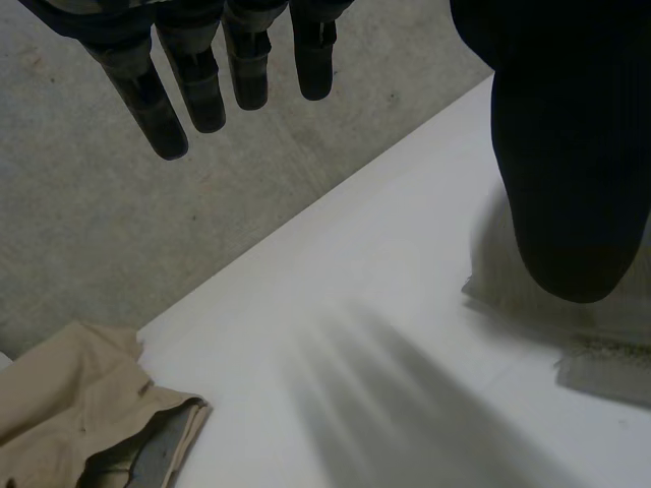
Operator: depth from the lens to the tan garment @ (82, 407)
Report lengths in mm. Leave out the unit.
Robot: 401
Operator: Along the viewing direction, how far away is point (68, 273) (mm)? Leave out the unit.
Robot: 631
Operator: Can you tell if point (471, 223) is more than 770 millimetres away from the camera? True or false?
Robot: false
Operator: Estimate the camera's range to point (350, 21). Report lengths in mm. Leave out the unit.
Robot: 686
